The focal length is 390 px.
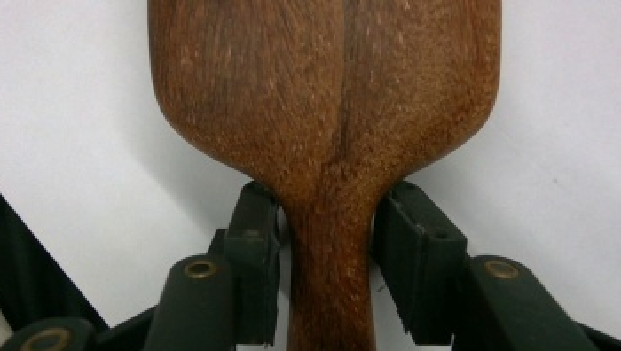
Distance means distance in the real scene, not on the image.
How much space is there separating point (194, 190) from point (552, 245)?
10.4 cm

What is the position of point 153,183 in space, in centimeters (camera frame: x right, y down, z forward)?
(-4.6, 0.2, 11.1)

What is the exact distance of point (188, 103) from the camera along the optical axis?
73 mm

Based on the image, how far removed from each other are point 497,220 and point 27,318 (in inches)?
7.79

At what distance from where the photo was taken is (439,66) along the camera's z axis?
0.073 metres

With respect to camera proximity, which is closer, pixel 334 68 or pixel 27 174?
pixel 334 68

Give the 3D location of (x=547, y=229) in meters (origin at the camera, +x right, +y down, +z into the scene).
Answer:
(0.068, 0.016, 0.113)

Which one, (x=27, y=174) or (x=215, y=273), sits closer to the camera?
(x=215, y=273)

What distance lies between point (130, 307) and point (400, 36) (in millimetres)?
96

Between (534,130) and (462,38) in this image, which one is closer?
(462,38)

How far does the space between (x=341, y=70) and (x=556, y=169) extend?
8.4cm

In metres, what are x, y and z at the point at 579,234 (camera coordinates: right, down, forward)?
(0.077, 0.017, 0.114)

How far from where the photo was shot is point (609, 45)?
0.419ft

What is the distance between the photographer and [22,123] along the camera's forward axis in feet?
0.370

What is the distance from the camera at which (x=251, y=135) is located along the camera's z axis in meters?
0.072

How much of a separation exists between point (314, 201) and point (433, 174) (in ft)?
0.176

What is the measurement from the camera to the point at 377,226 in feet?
0.281

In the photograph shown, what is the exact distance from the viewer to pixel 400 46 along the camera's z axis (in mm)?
72

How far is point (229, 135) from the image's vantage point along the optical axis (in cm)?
7.2

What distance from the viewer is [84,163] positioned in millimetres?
111

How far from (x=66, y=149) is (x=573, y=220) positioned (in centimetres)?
15.1
